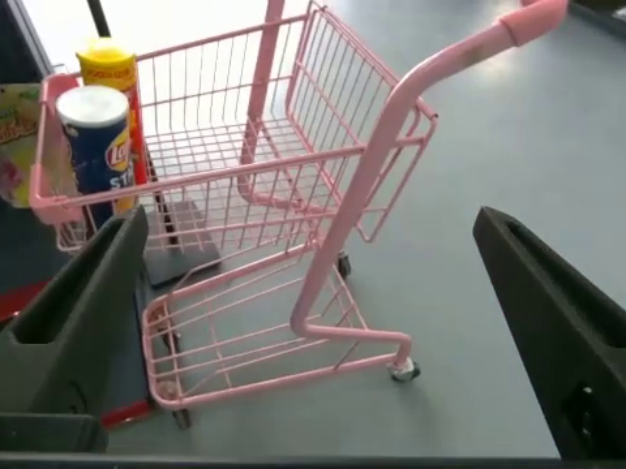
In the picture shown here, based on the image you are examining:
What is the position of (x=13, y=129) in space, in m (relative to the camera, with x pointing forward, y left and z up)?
(0.647, 0.480, 0.169)

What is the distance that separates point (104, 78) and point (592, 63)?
7.953 feet

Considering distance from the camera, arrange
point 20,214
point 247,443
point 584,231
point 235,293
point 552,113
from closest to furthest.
point 20,214 → point 247,443 → point 235,293 → point 584,231 → point 552,113

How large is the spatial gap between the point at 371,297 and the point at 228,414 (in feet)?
1.65

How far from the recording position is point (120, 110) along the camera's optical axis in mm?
410

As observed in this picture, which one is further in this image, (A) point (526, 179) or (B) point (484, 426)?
(A) point (526, 179)

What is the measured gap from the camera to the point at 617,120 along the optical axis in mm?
1908

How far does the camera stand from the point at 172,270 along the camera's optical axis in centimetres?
123.2

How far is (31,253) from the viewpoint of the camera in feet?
2.14

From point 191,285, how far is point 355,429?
1.763 ft

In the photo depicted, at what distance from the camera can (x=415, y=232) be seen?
141.8 cm

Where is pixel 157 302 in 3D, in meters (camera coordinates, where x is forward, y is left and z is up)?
(1.046, 0.392, -0.172)

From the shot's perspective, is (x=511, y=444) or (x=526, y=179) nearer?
(x=511, y=444)

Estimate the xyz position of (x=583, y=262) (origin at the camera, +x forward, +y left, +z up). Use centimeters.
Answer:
(142.7, -84.2, -8.8)

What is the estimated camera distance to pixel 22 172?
0.67m

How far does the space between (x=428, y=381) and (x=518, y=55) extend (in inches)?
71.65

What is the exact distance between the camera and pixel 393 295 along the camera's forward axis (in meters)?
1.27

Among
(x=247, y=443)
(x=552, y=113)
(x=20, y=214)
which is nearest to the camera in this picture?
(x=20, y=214)

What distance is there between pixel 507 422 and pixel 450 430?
0.14m

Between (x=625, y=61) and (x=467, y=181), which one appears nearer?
(x=467, y=181)

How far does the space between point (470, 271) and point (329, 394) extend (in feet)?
1.93

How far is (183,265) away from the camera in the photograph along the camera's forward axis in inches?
49.16

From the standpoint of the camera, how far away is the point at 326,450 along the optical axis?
0.97m
